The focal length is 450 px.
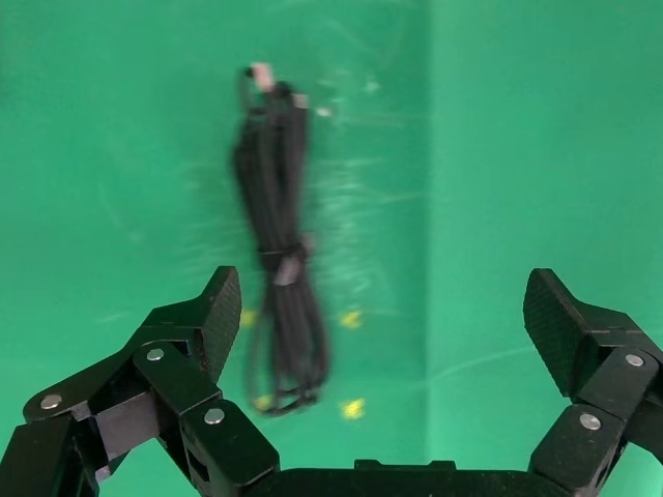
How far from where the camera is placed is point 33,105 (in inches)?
10.19

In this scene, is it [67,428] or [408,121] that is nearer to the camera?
[67,428]

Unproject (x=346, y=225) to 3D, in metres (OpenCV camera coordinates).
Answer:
(0.009, -0.013, 0.251)

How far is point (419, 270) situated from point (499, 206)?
0.06 meters

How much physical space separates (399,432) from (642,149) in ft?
0.70

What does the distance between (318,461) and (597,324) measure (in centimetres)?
23.2

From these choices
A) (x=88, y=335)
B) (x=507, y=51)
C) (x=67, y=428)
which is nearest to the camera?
(x=67, y=428)

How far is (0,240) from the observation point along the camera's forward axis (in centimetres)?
28.6

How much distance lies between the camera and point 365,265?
0.26m

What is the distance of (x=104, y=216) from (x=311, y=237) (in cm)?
12.4

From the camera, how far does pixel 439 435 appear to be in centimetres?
27.9

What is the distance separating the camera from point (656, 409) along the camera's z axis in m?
0.10

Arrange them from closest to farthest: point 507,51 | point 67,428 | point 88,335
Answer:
point 67,428 → point 507,51 → point 88,335

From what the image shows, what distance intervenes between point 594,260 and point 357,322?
136 millimetres

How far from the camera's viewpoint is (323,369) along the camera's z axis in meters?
0.27

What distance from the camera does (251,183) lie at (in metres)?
0.24

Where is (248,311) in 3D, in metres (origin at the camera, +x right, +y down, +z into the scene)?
(-0.050, 0.038, 0.275)

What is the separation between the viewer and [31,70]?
0.833 ft

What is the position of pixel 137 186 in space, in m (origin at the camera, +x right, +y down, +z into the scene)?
(-0.110, -0.035, 0.264)

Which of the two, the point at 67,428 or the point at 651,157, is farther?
the point at 651,157

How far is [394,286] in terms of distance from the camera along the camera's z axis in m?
0.26

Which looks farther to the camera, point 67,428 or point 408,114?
point 408,114

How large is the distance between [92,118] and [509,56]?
223mm
